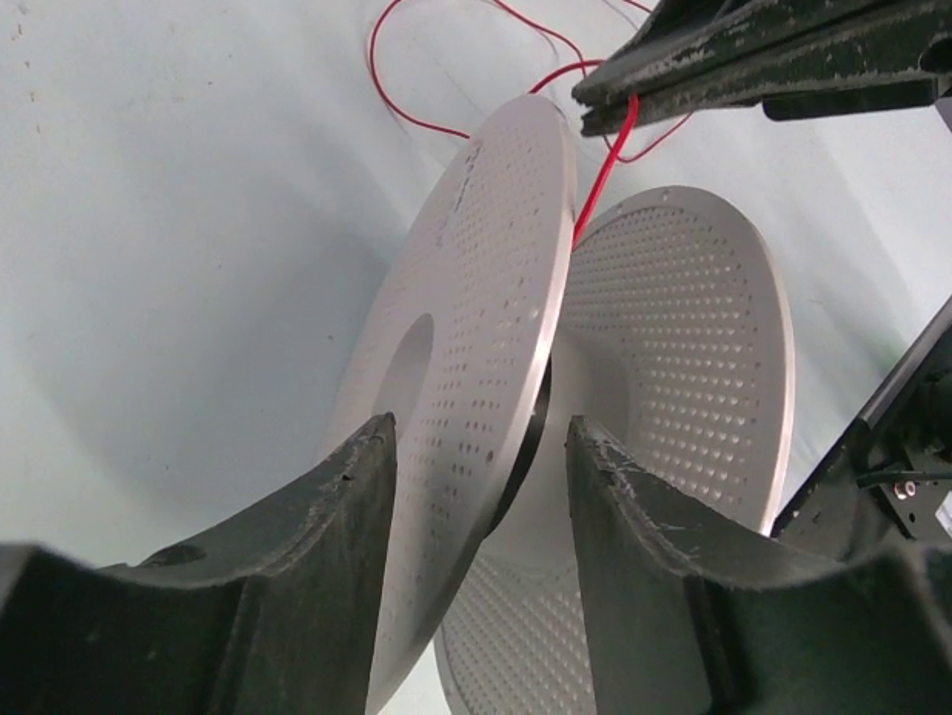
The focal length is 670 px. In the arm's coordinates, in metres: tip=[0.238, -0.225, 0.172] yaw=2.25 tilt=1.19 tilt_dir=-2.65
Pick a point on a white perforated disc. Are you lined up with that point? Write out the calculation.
White perforated disc: pixel (672, 330)
Going straight down, the gripper lands at: (481, 430)
Error right in the picture: about 0.069 m
Error up in the picture: about 0.037 m
Picture right, in the arm's axes = (cos(yaw), sin(yaw)) = (cos(2.25), sin(2.25)) = (-0.628, 0.778)
Picture up, in the arm's axes = (-sin(yaw), cos(yaw)) = (-0.778, -0.628)
Move = error right * picture right + error up * picture up = 0.069 * (-0.628, 0.778) + 0.037 * (-0.778, -0.628) = (-0.072, 0.030) m
Goal = tip + move = (0.238, -0.225) + (-0.072, 0.030) = (0.166, -0.195) m
Distance to move = sqrt((-0.072)^2 + 0.030^2) = 0.078 m
Lined up (within 0.02 m)? 0.078 >= 0.02, so no
